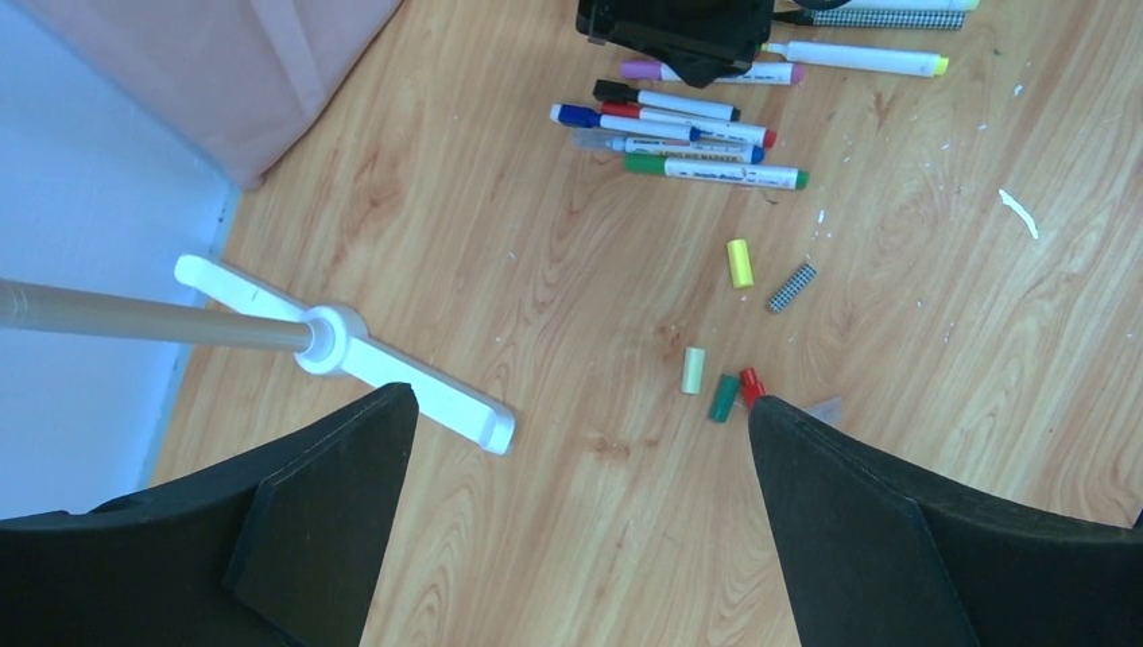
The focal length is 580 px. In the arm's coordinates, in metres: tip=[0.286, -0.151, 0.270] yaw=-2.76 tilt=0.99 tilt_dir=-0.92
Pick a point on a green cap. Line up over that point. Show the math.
Green cap: pixel (728, 383)
Spot straight below the gripper: (724, 384)
Gap right in the image ≈ 0.003 m
Gap up in the image ≈ 0.001 m
Image right, in the arm's axes = (cos(yaw), sin(yaw)) = (cos(-2.76), sin(-2.76)) = (-0.928, -0.372)
Image up, in the arm's axes = (-sin(yaw), cos(yaw)) = (0.372, -0.928)
Move = gap right × image right + gap up × image up = 0.003 × (-0.928, -0.372) + 0.001 × (0.372, -0.928) = (-0.002, -0.002) m
Target = tip + move = (0.286, -0.151) + (-0.002, -0.002) = (0.284, -0.153) m
Length of the move = √((-0.002)² + (-0.002)²) = 0.003 m
Lined up to begin with (within 0.02 m)? 0.003 < 0.02, so yes
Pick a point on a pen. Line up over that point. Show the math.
Pen: pixel (573, 115)
Spot straight below the gripper: (724, 384)
Gap right in the image ≈ -0.105 m
Gap up in the image ≈ 0.190 m
Image right, in the arm's axes = (cos(yaw), sin(yaw)) = (cos(-2.76), sin(-2.76)) = (-0.928, -0.372)
Image up, in the arm's axes = (-sin(yaw), cos(yaw)) = (0.372, -0.928)
Move = gap right × image right + gap up × image up = -0.105 × (-0.928, -0.372) + 0.190 × (0.372, -0.928) = (0.168, -0.137) m
Target = tip + move = (0.286, -0.151) + (0.168, -0.137) = (0.454, -0.288) m
Length of the move = √(0.168² + (-0.137)²) = 0.217 m
Lined up to begin with (within 0.02 m)? 0.217 ≥ 0.02, so no
